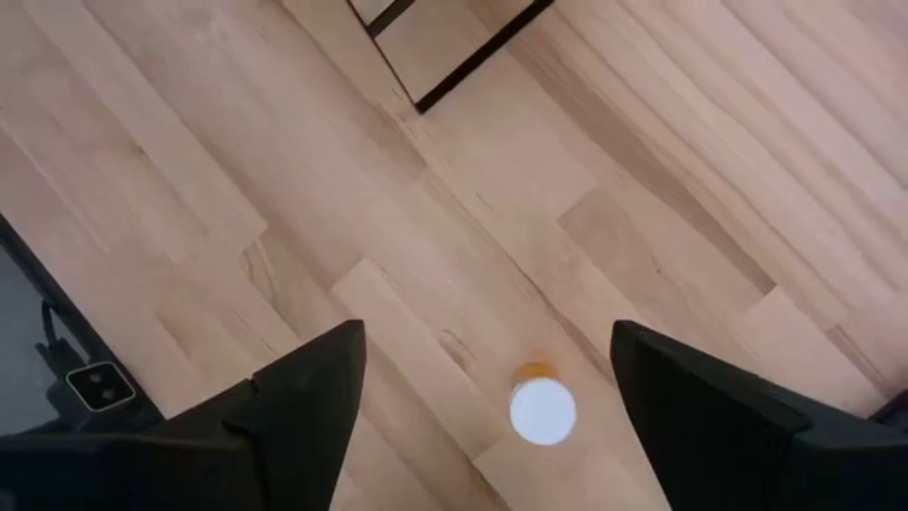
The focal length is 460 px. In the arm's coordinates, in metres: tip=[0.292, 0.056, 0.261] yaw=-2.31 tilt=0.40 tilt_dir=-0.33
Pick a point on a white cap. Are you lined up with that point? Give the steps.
White cap: at (544, 409)
Spot straight below the gripper: (519, 283)
Gap right in the image: about 0.019 m
Gap up in the image: about -0.082 m
Image right, in the arm's axes = (cos(yaw), sin(yaw)) = (cos(-2.31), sin(-2.31)) = (-0.674, -0.739)
Image up, in the arm's axes = (-sin(yaw), cos(yaw)) = (0.739, -0.674)
Move = gap right * image right + gap up * image up = 0.019 * (-0.674, -0.739) + (-0.082) * (0.739, -0.674) = (-0.073, 0.041) m
New position = tip + move = (0.292, 0.056) + (-0.073, 0.041) = (0.219, 0.097) m
Distance to move = sqrt((-0.073)^2 + 0.041^2) = 0.084 m
Lined up (within 0.02 m)? 0.084 >= 0.02, so no
